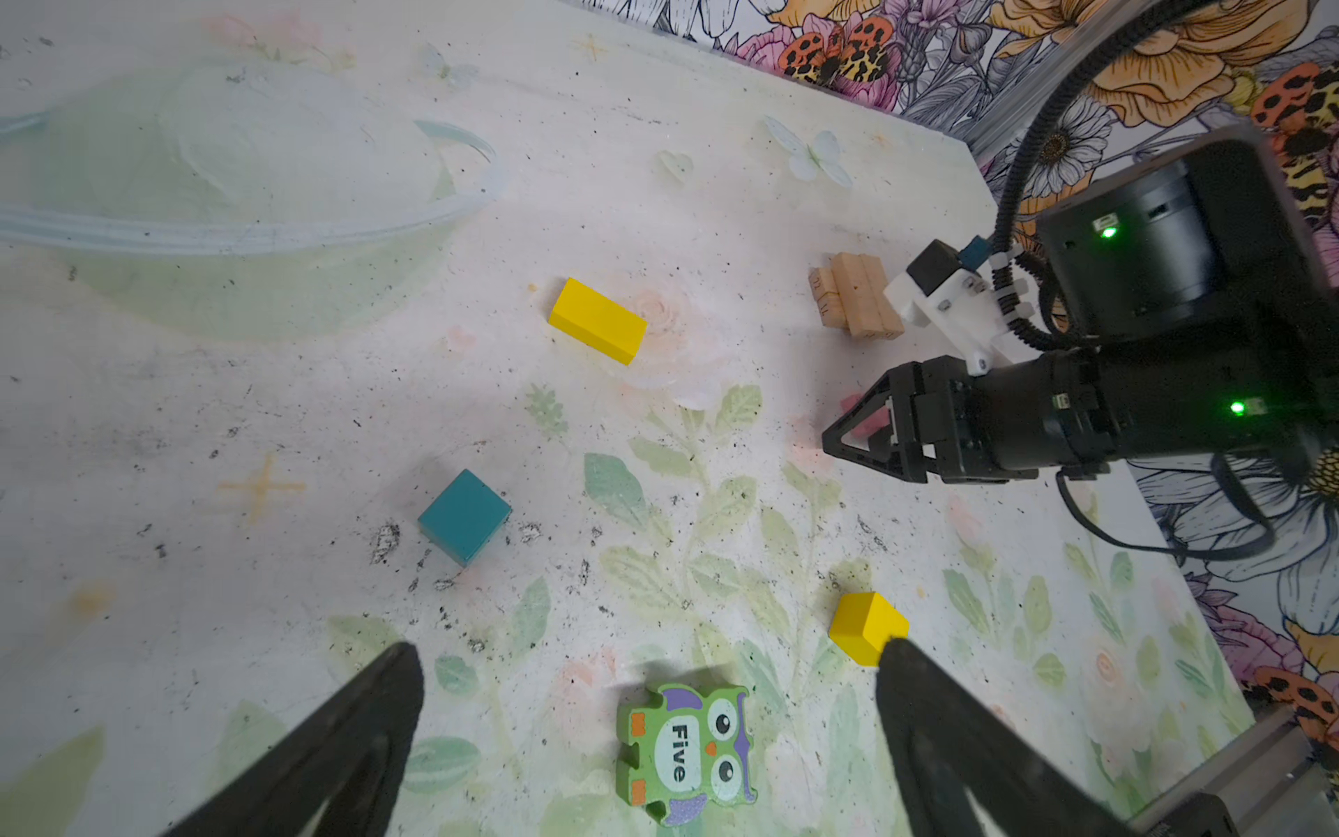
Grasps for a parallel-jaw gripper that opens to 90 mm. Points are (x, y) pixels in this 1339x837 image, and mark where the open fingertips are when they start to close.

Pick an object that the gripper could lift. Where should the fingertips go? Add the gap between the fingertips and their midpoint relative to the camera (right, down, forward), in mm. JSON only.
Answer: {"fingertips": [[534, 308], [653, 351]], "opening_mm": 86, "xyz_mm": [-39, -46, 321]}

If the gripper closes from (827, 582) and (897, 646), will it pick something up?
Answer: Yes

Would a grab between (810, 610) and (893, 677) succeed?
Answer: Yes

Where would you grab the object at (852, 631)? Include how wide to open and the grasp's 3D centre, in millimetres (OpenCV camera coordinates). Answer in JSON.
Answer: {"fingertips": [[845, 677], [870, 585]], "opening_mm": 61, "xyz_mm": [135, 139, 309]}

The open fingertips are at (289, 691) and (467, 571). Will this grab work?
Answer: No

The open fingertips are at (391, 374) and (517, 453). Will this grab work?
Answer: No

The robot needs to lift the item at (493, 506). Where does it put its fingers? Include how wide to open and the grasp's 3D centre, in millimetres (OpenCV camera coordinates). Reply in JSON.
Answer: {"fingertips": [[424, 490], [504, 558]], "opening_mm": 52, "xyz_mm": [-97, 58, 242]}

